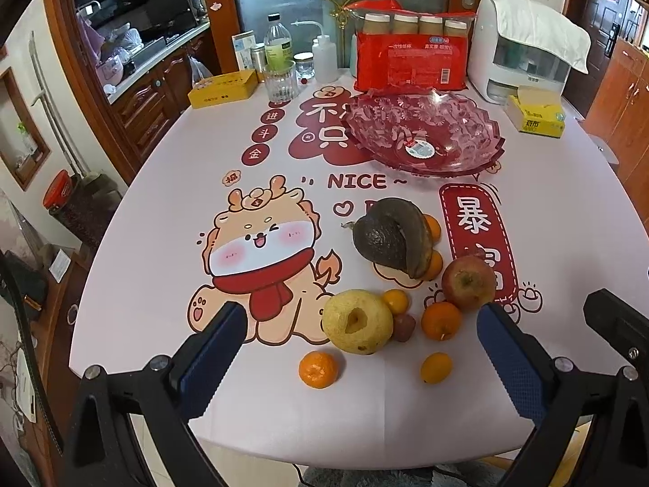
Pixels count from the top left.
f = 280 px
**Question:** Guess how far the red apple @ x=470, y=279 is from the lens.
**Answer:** Its depth is about 11.2 inches.

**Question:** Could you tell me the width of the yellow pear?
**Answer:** My estimate is 2.8 inches.

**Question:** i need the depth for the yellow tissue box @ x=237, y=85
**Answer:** It's roughly 23.3 inches from the lens.

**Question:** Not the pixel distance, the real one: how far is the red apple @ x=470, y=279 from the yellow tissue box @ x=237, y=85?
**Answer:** The distance is about 26.6 inches.

